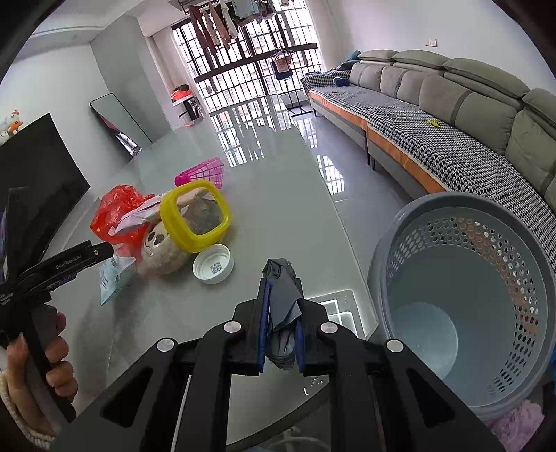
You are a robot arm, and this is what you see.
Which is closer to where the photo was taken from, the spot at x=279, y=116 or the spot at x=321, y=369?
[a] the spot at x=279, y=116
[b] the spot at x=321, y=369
b
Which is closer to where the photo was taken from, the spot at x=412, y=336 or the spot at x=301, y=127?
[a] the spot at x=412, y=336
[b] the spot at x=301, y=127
a
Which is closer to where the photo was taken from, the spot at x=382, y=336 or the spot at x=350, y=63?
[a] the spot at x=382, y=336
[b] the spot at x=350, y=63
a
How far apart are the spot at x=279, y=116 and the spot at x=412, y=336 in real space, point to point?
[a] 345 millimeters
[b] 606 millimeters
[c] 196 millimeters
b
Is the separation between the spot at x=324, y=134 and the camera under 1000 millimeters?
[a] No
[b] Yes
a
